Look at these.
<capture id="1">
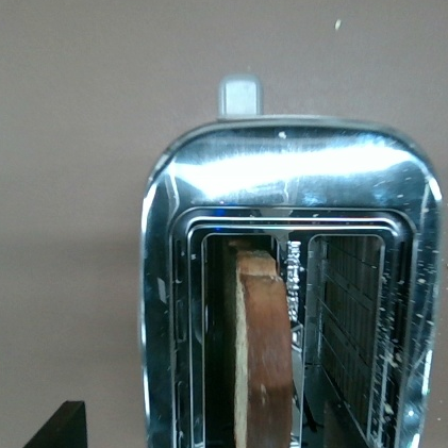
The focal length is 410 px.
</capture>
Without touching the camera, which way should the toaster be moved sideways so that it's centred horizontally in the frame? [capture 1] left
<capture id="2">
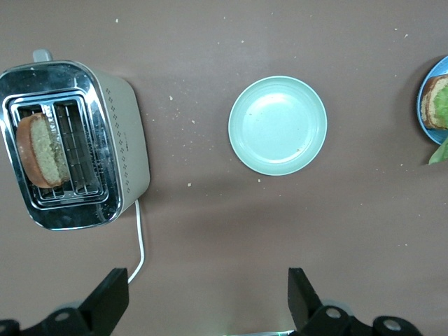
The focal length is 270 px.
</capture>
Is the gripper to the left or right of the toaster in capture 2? right
